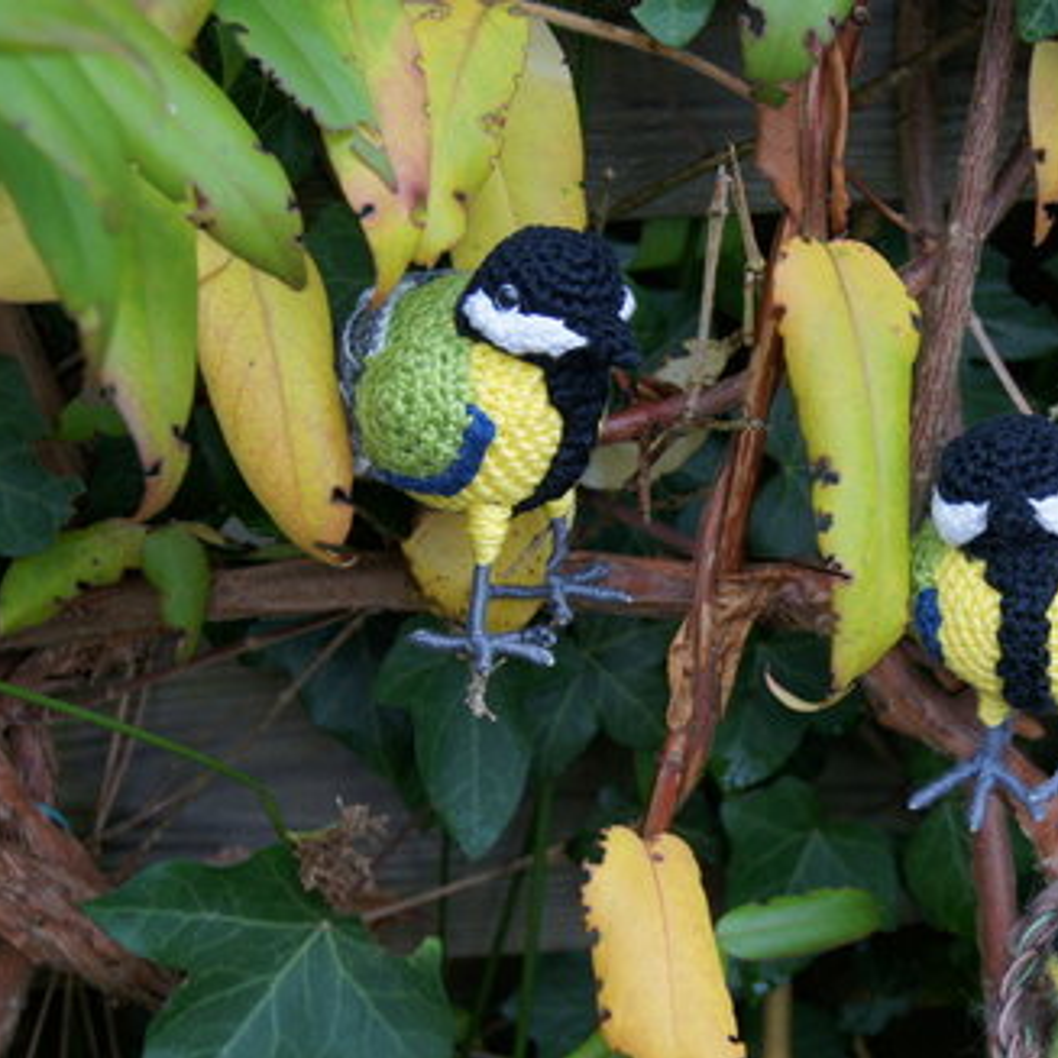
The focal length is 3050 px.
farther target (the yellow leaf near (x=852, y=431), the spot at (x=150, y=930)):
the spot at (x=150, y=930)
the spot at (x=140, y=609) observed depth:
71.2cm
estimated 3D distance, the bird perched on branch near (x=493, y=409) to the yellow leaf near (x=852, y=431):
7.0cm
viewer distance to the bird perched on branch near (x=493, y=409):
57.5cm
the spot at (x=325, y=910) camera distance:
72.9cm
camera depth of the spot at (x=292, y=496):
60.6cm
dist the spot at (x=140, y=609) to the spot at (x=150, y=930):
7.5cm
